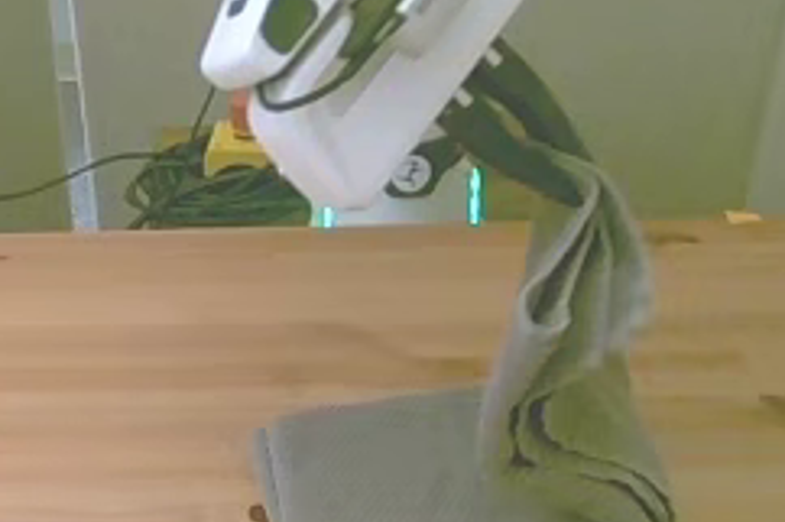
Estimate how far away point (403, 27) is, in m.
0.626
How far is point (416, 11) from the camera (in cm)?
62.8
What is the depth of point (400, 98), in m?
0.628
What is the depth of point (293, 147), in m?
0.607
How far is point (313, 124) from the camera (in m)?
0.614
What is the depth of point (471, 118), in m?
0.650
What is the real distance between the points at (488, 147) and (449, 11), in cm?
7.3
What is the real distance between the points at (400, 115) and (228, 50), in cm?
9.5
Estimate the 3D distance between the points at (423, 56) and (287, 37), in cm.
8.0
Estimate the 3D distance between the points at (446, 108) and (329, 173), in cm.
7.6
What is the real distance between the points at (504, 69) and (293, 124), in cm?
12.7
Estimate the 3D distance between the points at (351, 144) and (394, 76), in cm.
4.0
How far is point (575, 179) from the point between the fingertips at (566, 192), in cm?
1.3
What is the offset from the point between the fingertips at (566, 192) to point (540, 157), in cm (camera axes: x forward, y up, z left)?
-2.0, 1.6, 1.9
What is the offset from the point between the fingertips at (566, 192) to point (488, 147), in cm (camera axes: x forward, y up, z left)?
-2.5, 2.1, 4.7
